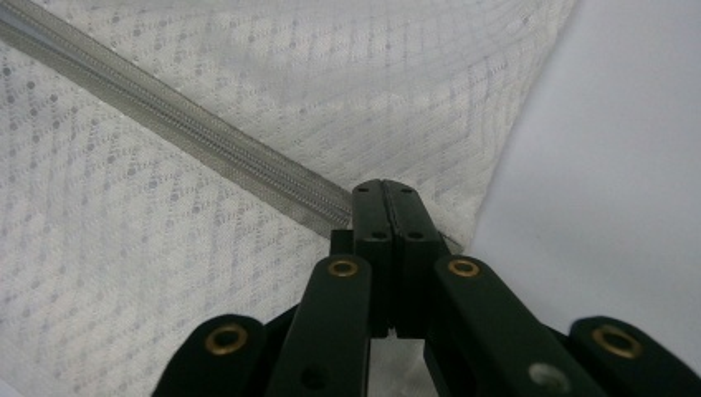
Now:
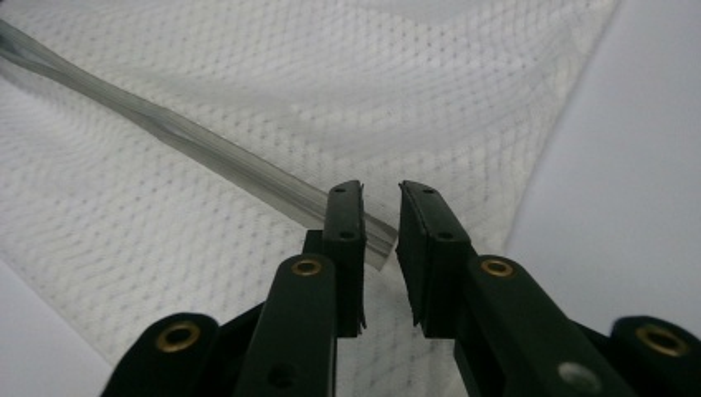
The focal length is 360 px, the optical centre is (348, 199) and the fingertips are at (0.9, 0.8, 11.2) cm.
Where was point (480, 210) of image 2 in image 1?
[454, 172]
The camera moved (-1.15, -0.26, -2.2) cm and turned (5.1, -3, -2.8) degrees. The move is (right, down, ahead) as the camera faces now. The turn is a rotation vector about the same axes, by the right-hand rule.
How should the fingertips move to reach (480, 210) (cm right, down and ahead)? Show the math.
Match in image 1: (454, 172)
Lens distortion: small
Without the rotation = (454, 172) rotated by (-5.1, 3, 2.8) degrees = (475, 210)
Disparity in x = 475 - 480 = -5 px, too small to triangulate
Estimated depth: about 14.0 cm
Right of the camera = (x - centre x) * depth / focal length = (480 - 348) * 14.0 / 360 = 5.1 cm
Down from the camera = (y - centre y) * depth / focal length = (210 - 199) * 14.0 / 360 = 0.4 cm
From the fingertips = (right, down, depth) - fingertips = (5.1, 0.4, 14.0) - (0.9, 0.8, 11.2) = (4.2, -0.4, 2.8) cm
Between the fingers? no
